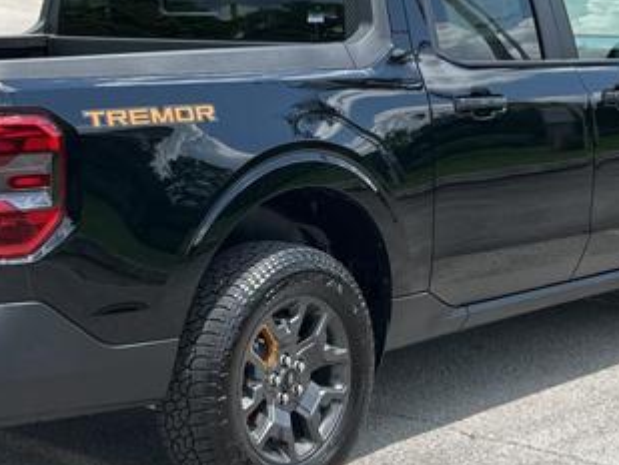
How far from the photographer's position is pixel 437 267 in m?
5.02

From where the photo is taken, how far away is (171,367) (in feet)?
13.6

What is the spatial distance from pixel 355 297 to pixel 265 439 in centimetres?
55

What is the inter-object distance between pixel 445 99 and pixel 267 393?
1267 mm

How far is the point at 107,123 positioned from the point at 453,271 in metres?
1.67

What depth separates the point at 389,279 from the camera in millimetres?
4836

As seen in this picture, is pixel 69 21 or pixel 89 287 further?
pixel 69 21

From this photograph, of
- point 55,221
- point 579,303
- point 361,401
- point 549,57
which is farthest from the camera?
point 579,303

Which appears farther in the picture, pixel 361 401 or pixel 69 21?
pixel 69 21

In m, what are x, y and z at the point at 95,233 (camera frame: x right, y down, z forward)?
(-0.59, 0.00, 3.87)

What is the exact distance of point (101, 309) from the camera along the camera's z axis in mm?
3945

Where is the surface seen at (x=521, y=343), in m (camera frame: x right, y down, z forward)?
(0.95, 0.50, 6.50)

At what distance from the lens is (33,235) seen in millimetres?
3764

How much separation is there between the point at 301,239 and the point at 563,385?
1.62 meters

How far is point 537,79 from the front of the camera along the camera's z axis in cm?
540

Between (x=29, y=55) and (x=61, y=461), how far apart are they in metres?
1.81

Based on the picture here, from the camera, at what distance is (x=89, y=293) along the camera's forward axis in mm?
3903

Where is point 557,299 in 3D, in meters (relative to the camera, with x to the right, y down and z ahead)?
(0.97, 0.26, 5.67)

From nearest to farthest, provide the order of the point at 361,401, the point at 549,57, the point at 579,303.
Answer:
1. the point at 361,401
2. the point at 549,57
3. the point at 579,303

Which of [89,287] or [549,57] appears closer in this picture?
[89,287]

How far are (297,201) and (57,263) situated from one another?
1158mm

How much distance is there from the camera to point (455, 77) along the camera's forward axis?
505 cm

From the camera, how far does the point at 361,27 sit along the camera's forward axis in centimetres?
482
